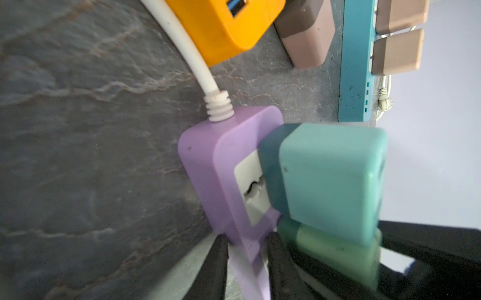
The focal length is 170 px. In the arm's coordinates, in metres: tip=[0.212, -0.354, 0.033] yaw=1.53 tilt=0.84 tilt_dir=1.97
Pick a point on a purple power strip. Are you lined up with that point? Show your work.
Purple power strip: at (221, 169)
Going straight down, the gripper lands at: (241, 244)
Offset right in the image ≈ -0.020 m
Offset up in the image ≈ 0.046 m
Image right, in the arm's axes = (cos(yaw), sin(yaw)) = (cos(1.53), sin(1.53)) = (0.041, 0.999)
Image up, in the arm's axes = (-sin(yaw), cos(yaw)) = (-0.999, 0.041)
Move = offset right × image right + offset up × image up = -0.020 × (0.041, 0.999) + 0.046 × (-0.999, 0.041) = (-0.047, -0.018) m
New position = tip + move = (0.212, -0.354) + (-0.047, -0.018) = (0.165, -0.372) m
Distance to move = √((-0.047)² + (-0.018)²) = 0.050 m
Lined up (within 0.02 m)? 0.050 ≥ 0.02, so no
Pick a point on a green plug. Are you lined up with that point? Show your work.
Green plug: at (336, 249)
Going straight down, the gripper lands at: (241, 244)
Offset right in the image ≈ 0.017 m
Offset up in the image ≈ 0.012 m (measured in the arm's xy plane; from this camera angle, the point appears below the landing spot)
Image right, in the arm's axes = (cos(yaw), sin(yaw)) = (cos(1.53), sin(1.53)) = (0.041, 0.999)
Image up, in the arm's axes = (-sin(yaw), cos(yaw)) = (-0.999, 0.041)
Move = offset right × image right + offset up × image up = 0.017 × (0.041, 0.999) + 0.012 × (-0.999, 0.041) = (-0.011, 0.017) m
New position = tip + move = (0.212, -0.354) + (-0.011, 0.017) = (0.201, -0.337) m
Distance to move = √((-0.011)² + 0.017²) = 0.02025 m
Lined up (within 0.02 m)? 0.02025 ≥ 0.02, so no
